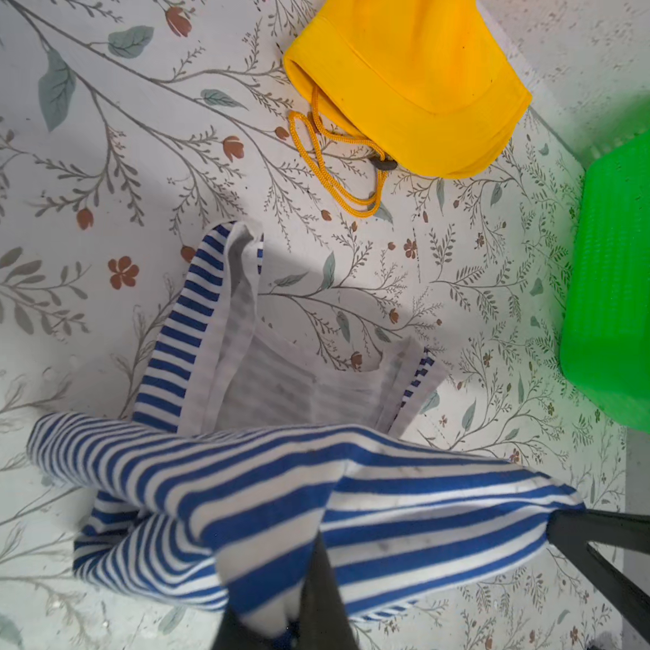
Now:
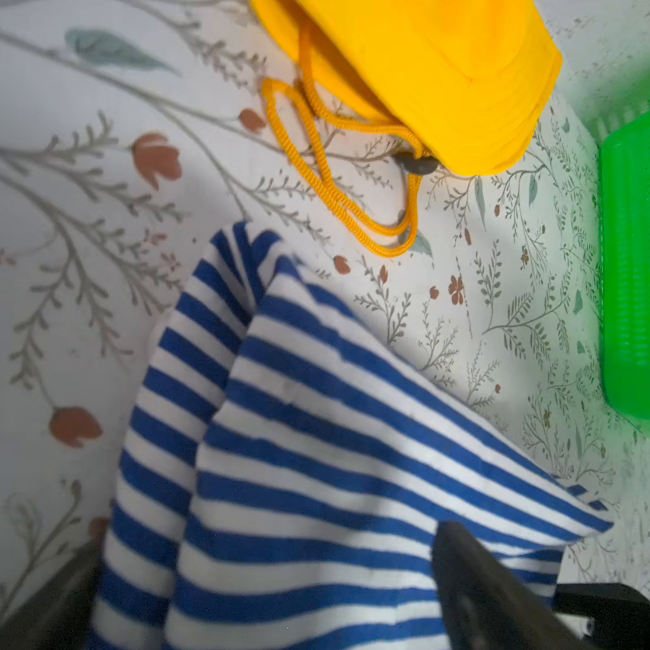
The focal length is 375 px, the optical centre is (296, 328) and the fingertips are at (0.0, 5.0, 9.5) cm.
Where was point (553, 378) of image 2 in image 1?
[498, 334]
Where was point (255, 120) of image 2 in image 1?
[283, 132]
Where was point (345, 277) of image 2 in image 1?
[327, 222]
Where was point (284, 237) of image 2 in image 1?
[293, 195]
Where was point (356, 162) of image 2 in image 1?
[342, 159]
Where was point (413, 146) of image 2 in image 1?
[379, 153]
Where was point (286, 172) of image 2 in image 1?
[297, 160]
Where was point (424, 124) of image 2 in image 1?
[385, 140]
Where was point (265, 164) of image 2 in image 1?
[286, 155]
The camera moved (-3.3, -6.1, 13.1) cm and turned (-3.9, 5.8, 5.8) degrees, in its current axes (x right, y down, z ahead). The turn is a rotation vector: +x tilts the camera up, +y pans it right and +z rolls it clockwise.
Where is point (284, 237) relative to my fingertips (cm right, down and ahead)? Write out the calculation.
Same point in image 1: (293, 195)
Lens distortion: small, but non-square pixels can throw off triangulation
Depth ≈ 12.8 cm
Right of the camera ≈ -0.4 cm
Down from the camera ≈ -2.9 cm
Offset = (right, down, depth) - fingertips = (-0.4, -2.9, 12.8) - (0.0, 5.0, 9.5) = (-0.4, -7.9, 3.3) cm
Between the fingers? no
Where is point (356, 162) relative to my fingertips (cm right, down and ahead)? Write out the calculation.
Same point in image 1: (342, 159)
Lens distortion: small
With the camera's turn undone = (342, 159) rotated by (3.9, -5.8, -5.8) degrees = (286, 126)
Shift in x = 286 - 356 = -70 px
Pixels from centre = 286 - 296 = -10 px
Depth = (focal length * move right - pixels from centre * move ahead) / shift = (375 * (-3.3) - (-10) * 13.1) / (-70) = (-1237.5 - (-131)) / (-70) = -1106.5 / (-70) = 15.8 cm
Right of the camera ≈ 2.6 cm
Down from the camera ≈ -6.6 cm
Offset = (right, down, depth) - fingertips = (2.6, -6.6, 15.8) - (0.0, 5.0, 9.5) = (2.6, -11.6, 6.3) cm
Between the fingers? no
